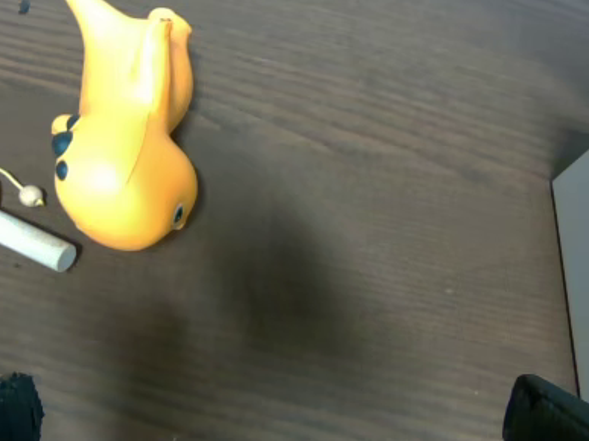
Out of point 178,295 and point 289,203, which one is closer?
point 178,295

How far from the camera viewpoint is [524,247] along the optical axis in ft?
1.03

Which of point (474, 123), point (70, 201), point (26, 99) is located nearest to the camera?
point (70, 201)

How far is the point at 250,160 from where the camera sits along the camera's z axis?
304 mm

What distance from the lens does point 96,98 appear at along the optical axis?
0.23 metres

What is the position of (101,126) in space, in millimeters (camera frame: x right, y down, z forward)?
(-88, -42, 220)

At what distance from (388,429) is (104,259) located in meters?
0.17

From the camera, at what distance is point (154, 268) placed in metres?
0.26

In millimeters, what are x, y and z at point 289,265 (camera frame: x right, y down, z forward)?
(-3, 25, 276)

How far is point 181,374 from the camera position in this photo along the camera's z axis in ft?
0.78

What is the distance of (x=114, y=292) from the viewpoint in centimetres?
24.8

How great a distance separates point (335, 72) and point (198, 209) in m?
0.15

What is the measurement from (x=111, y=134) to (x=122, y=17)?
7.5cm

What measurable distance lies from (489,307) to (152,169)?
0.20 meters

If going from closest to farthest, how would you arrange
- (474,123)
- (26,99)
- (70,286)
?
1. (70,286)
2. (26,99)
3. (474,123)

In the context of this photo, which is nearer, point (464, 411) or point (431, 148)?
point (464, 411)

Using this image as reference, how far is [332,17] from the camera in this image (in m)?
0.38

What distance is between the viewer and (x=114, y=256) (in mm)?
258

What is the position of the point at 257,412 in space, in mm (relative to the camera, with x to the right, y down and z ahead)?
(-18, 92, 235)

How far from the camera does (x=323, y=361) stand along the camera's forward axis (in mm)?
254

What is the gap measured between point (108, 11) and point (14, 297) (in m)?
0.15

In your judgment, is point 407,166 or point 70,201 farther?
point 407,166

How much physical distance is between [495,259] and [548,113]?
14.3cm
